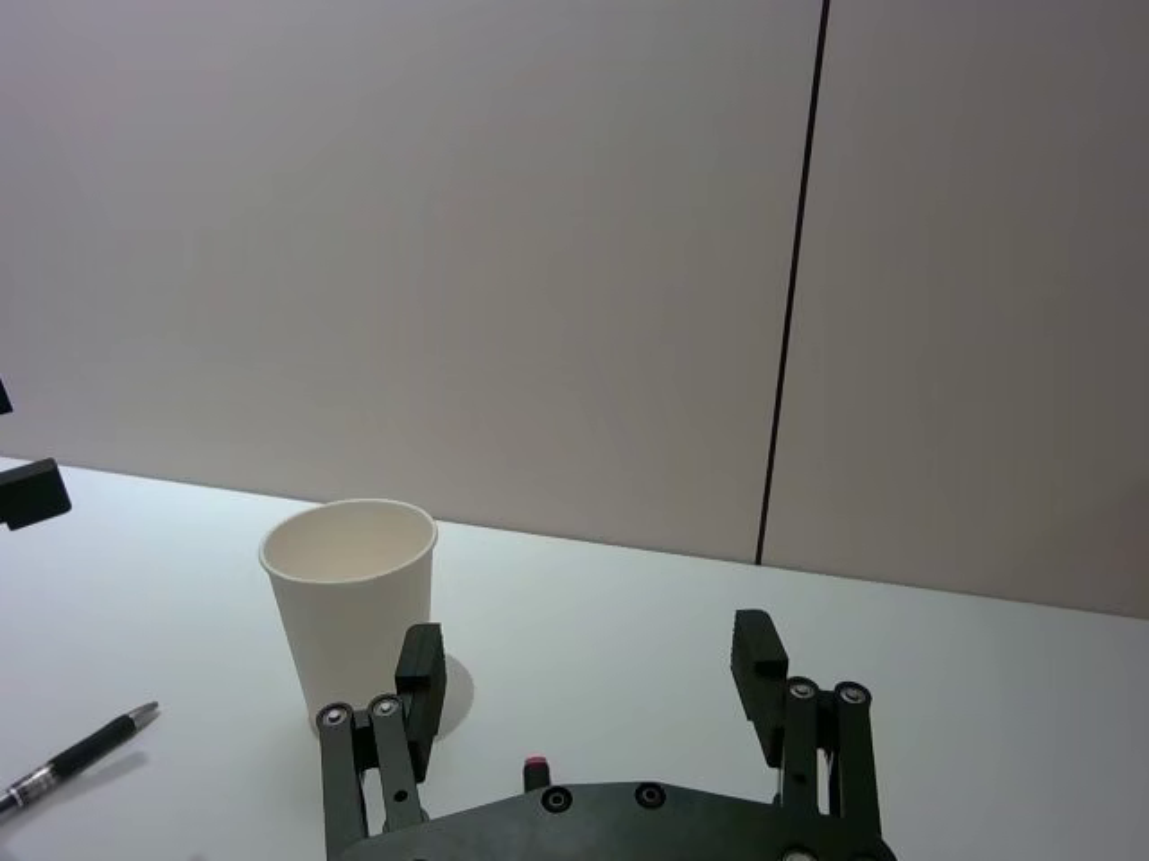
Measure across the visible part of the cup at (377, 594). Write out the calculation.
Physical size ~ 7.2 cm
Endpoints: (284, 624), (430, 578)
Size in pixels = sqrt((430 - 284)**2 + (624 - 578)**2) = 153 px
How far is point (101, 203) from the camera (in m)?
0.58
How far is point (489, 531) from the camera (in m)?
0.60
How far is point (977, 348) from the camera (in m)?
0.46
